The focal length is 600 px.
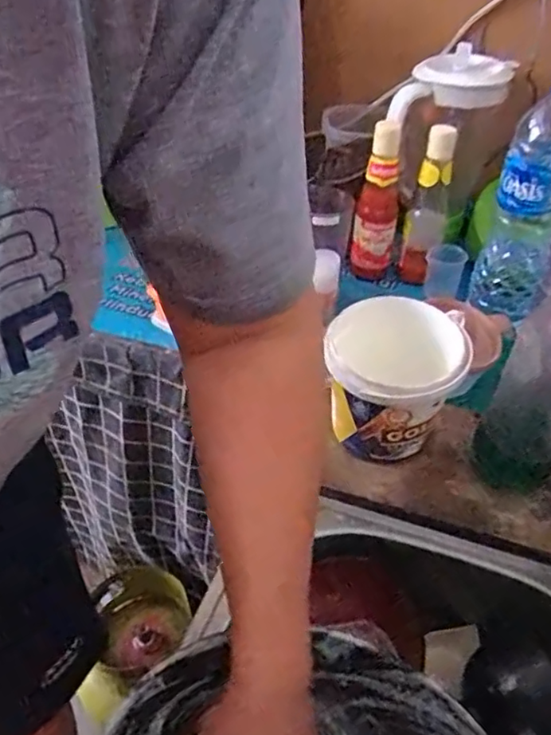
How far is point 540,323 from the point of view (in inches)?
18.89

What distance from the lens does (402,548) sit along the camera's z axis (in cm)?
58.0

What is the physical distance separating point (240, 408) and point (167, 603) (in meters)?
0.81

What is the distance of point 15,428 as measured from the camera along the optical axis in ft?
0.91

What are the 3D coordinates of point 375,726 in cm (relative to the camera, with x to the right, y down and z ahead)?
(8.4, 30.3, 48.9)

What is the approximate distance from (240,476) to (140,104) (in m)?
0.22

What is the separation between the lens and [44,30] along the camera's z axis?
0.634ft

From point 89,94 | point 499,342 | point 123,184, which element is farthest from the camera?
point 499,342

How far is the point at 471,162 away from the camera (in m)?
0.94

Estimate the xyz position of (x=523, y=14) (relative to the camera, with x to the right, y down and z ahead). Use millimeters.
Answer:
(363, -514, 899)

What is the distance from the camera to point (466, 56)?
0.89 meters

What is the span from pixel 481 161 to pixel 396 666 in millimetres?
741

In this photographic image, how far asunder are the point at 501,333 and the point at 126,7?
590 millimetres

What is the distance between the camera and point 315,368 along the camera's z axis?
39.0cm

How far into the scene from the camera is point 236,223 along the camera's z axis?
29.3 centimetres

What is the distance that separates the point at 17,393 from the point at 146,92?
0.13 meters

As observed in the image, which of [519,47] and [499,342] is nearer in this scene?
[499,342]

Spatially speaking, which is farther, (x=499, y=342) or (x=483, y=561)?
(x=499, y=342)

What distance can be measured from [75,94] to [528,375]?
1.418ft

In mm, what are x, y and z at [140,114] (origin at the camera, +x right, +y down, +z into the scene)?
(-53, -98, 241)

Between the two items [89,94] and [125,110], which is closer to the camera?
[89,94]

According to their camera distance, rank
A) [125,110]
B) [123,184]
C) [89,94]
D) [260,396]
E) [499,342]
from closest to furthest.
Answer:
[89,94] → [125,110] → [123,184] → [260,396] → [499,342]

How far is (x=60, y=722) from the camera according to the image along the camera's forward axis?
79.5 centimetres
